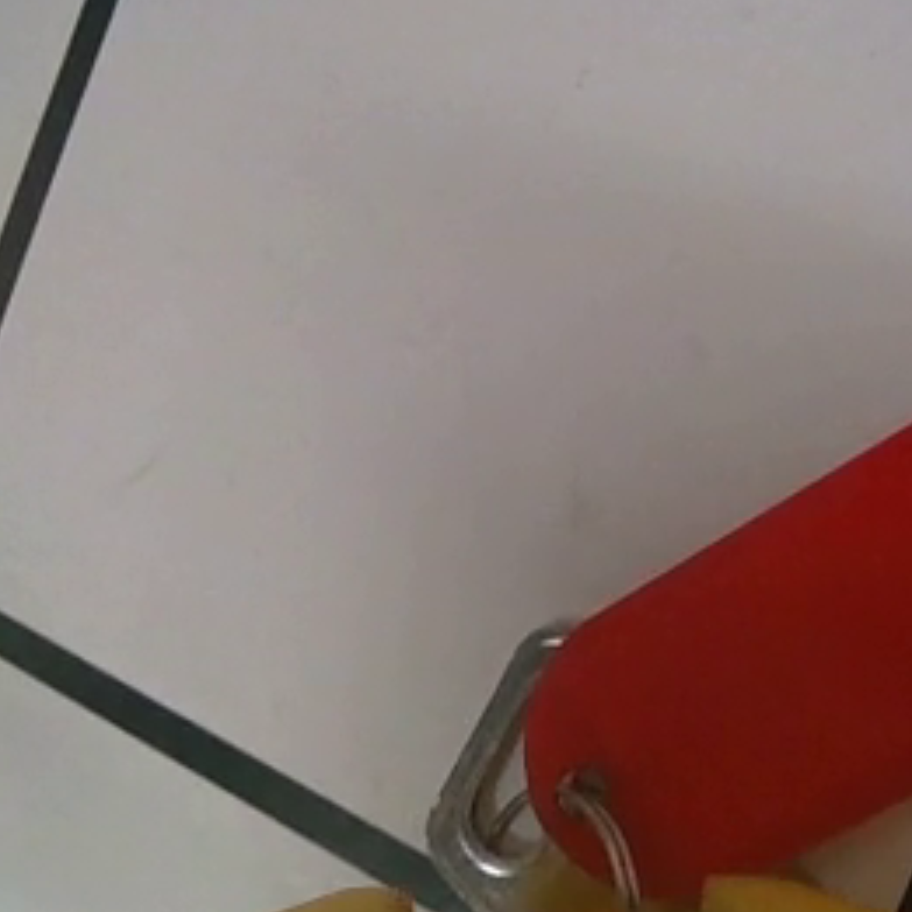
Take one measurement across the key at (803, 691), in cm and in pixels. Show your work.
Real size: about 2.2 cm
Edges: (710, 544), (881, 812)
Size in pixels = sqrt((881 - 710)^2 + (812 - 544)^2) = 318 px
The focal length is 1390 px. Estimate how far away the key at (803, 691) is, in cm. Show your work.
Distance from the camera = focal length * real size / size in pixels = 1390 * 2.2 / 318 = 9.6 cm
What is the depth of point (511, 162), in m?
0.114
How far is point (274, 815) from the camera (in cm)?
11.7
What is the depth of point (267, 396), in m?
0.121
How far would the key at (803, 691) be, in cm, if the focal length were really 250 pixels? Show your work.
Distance from the camera = focal length * real size / size in pixels = 250 * 2.2 / 318 = 1.7 cm
